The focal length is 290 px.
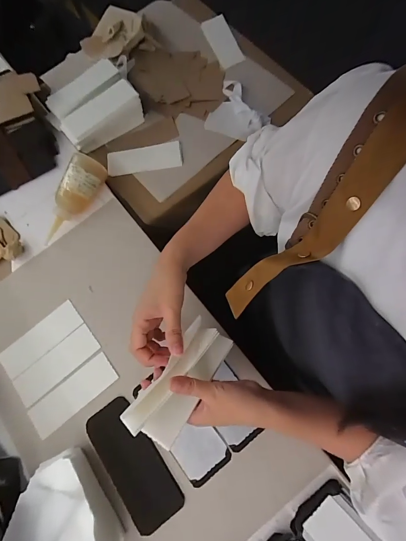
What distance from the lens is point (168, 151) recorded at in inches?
23.46

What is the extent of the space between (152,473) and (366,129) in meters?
0.480

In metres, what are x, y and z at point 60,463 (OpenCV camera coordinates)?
(-0.196, 0.264, 0.400)

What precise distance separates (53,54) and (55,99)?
853mm

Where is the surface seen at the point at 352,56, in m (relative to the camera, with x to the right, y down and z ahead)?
(0.333, -0.475, 0.649)

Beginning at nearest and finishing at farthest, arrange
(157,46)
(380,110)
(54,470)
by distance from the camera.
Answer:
(380,110)
(54,470)
(157,46)

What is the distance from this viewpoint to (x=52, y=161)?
22.71 inches

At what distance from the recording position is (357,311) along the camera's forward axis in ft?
0.856

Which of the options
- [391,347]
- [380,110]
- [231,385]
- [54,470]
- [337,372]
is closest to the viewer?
[380,110]

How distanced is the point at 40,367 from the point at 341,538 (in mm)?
527

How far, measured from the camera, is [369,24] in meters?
0.612

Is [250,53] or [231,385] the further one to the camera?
[250,53]

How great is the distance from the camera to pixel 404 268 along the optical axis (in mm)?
220

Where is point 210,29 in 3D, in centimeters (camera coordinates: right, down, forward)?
(1.7, -56.6, 68.6)

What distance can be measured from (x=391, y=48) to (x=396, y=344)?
0.770 metres

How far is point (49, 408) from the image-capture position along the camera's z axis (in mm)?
459

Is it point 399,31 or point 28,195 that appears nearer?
point 28,195

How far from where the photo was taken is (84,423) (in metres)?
0.450

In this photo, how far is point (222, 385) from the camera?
34.3 cm

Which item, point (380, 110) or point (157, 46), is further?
point (157, 46)

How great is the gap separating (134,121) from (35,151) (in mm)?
199

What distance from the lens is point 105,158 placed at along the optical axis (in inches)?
23.94

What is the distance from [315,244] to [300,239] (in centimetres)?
2.3
